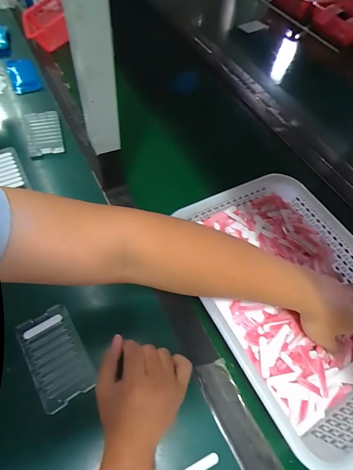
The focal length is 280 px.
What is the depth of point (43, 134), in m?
0.577
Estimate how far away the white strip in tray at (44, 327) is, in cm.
38.6
